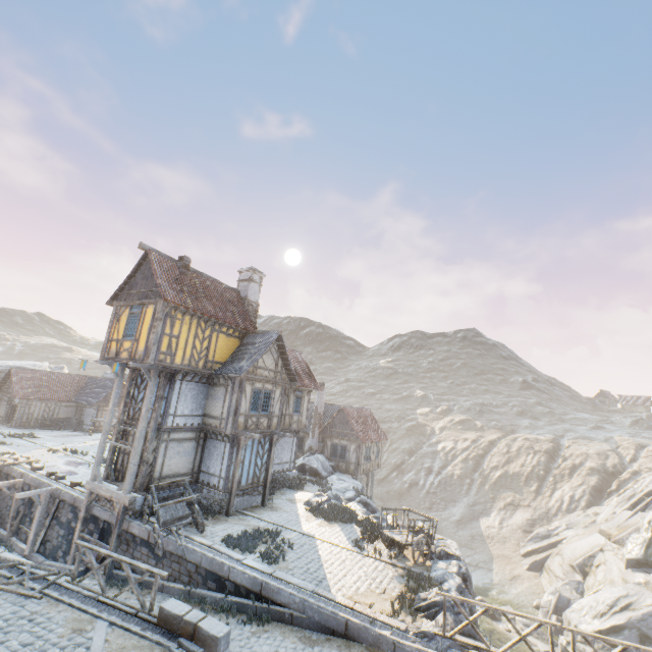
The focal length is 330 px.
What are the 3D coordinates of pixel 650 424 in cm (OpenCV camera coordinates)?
(6824, 2068, 6856)

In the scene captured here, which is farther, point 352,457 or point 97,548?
point 352,457

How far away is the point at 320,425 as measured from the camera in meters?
32.1

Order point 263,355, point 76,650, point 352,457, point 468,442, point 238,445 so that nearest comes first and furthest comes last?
point 76,650 < point 238,445 < point 263,355 < point 352,457 < point 468,442

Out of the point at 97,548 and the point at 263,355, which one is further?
the point at 263,355

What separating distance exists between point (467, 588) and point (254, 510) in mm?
10626

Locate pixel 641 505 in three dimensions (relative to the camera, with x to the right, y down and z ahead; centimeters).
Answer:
(2986, 1703, 3088)

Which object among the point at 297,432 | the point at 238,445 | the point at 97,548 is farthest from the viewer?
the point at 297,432

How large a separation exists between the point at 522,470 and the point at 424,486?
15.3 meters

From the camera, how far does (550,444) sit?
183ft

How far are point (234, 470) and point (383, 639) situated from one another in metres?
10.2

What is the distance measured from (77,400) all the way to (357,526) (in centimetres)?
3647

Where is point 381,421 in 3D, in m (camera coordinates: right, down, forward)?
(12.31, 21.11, 72.25)

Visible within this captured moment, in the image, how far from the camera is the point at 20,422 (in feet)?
111

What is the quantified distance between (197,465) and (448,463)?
49.2 m

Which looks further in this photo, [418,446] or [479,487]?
[418,446]

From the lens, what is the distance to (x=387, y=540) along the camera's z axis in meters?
15.4

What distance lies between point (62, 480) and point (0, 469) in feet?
20.4

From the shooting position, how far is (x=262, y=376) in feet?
62.9

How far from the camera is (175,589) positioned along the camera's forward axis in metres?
12.6

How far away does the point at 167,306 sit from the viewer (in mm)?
15664

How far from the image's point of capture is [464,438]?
63094mm

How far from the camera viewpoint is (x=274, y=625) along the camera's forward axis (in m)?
10.4
